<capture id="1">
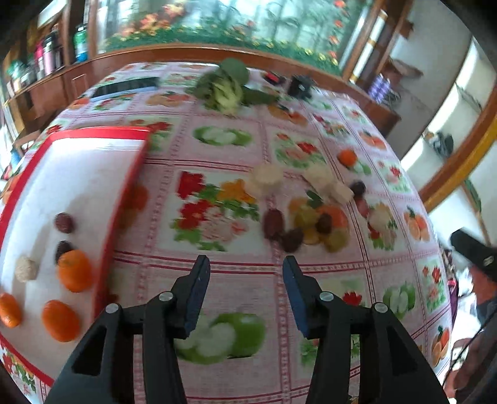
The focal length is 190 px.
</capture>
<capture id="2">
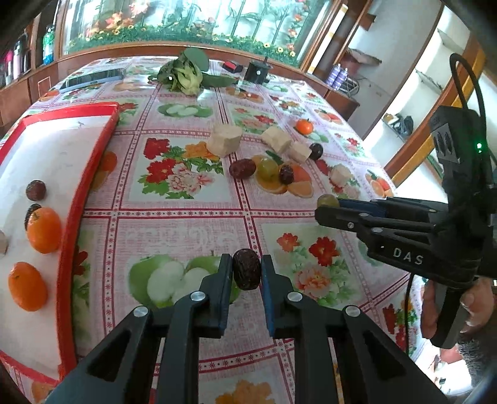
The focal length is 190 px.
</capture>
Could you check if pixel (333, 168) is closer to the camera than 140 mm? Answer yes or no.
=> No.
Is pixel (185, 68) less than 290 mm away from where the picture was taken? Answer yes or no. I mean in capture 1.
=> No.
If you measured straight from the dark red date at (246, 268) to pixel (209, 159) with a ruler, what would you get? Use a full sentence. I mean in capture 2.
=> The 3D distance between the dark red date at (246, 268) and pixel (209, 159) comes to 140 mm.
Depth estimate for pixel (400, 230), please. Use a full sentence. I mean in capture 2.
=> The image puts pixel (400, 230) at a depth of 93 mm.
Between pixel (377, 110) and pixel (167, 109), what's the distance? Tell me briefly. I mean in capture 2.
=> Straight-line distance, pixel (377, 110) to pixel (167, 109): 1535 mm.
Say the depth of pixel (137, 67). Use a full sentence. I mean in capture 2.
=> The image puts pixel (137, 67) at a depth of 331 mm.
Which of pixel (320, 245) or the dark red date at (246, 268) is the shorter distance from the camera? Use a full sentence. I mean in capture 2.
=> Checking pixel (320, 245) against the dark red date at (246, 268), the one with less depth is the dark red date at (246, 268).
